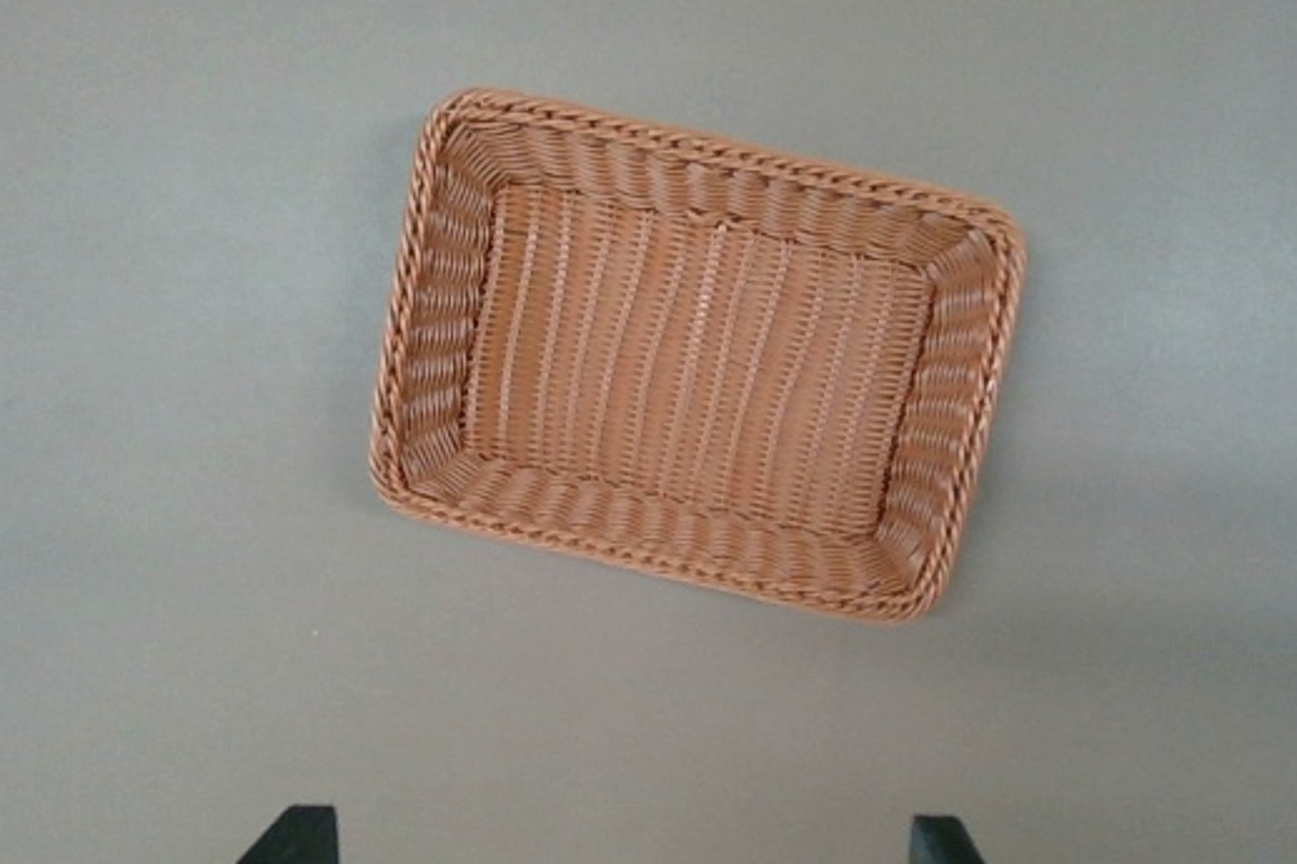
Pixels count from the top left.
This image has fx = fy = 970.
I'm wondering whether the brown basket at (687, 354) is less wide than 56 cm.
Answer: yes
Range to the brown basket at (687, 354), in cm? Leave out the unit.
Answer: 60.6
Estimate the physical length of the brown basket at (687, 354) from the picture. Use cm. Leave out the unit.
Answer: 34.4
